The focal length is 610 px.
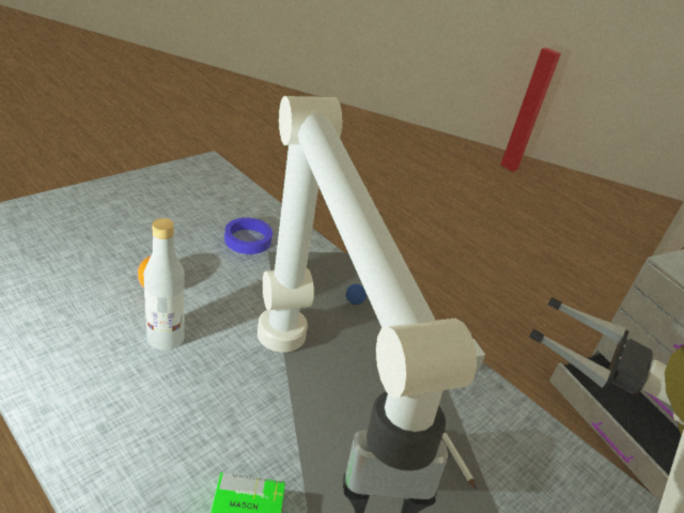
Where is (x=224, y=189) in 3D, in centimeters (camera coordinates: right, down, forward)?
(-27.2, -15.5, 140.9)

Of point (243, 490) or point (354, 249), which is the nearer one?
point (354, 249)

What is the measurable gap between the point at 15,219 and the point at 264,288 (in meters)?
0.572

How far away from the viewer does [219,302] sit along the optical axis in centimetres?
110.2

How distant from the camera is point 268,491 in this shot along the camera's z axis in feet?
2.590

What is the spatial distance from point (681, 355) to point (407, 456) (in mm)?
319

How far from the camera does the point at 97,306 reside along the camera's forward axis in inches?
41.27

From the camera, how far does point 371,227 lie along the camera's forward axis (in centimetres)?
63.9

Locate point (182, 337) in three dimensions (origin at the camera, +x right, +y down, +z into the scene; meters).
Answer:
(-0.265, 0.134, 1.005)

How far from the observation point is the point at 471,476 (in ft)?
2.885

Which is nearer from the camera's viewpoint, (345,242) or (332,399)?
(345,242)

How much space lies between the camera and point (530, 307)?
252.1 cm

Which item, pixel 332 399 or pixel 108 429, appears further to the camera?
pixel 332 399

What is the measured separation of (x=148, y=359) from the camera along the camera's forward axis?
3.187ft

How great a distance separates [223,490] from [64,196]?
0.798 meters

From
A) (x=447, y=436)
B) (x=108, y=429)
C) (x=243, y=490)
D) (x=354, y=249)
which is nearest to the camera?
(x=354, y=249)

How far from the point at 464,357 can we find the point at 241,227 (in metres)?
0.833

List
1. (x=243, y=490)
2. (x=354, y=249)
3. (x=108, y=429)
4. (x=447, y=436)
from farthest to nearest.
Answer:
1. (x=447, y=436)
2. (x=108, y=429)
3. (x=243, y=490)
4. (x=354, y=249)

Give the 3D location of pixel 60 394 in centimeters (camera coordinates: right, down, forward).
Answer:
(-41.5, 20.4, 89.3)

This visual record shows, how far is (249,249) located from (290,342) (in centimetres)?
28.1

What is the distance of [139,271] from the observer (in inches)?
41.96

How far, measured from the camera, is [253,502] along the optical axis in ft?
2.537

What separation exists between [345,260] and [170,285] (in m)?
0.440
